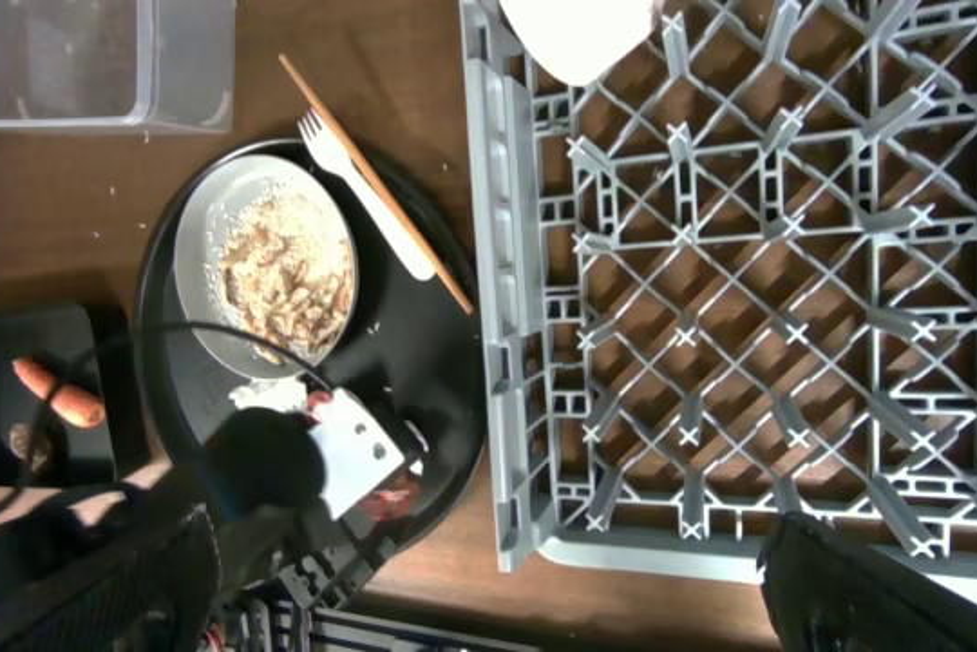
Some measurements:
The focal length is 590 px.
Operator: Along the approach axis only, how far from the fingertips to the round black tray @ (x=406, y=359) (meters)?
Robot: 0.343 m
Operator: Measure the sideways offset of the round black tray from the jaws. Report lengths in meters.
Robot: left: 0.070 m
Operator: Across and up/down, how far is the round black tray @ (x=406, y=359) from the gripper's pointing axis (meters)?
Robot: left: 0.070 m, then down: 0.148 m
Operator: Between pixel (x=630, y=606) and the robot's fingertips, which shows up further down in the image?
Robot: pixel (x=630, y=606)
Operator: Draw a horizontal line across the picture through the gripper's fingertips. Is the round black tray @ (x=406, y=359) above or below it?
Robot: above
